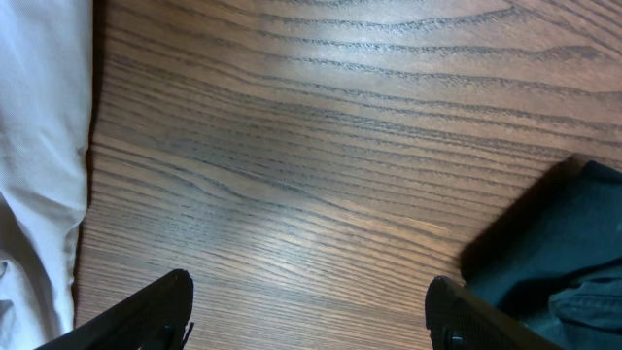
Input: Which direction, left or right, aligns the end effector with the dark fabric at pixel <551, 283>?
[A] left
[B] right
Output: B
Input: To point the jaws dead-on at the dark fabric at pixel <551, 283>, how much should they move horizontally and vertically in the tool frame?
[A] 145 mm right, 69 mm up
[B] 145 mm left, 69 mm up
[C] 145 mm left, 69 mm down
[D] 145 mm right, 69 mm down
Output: D
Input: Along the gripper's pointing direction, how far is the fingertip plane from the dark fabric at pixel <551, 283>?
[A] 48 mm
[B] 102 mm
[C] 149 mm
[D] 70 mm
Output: D
